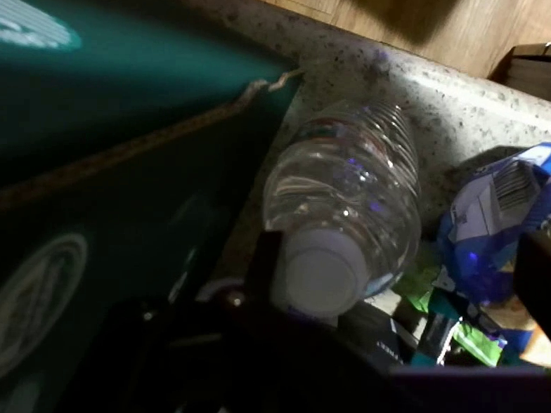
**Question:** How far are the dark blue snack pack at [483, 236] and the point at [547, 357] from each other?
**Answer:** About 0.063m

**Question:** does the dark blue snack pack at [483, 236] exceed 0.1m in distance from the camera
Yes or no?
**Answer:** Yes

**Question:** The point at [428, 15] — depth?
**Answer:** About 1.075m

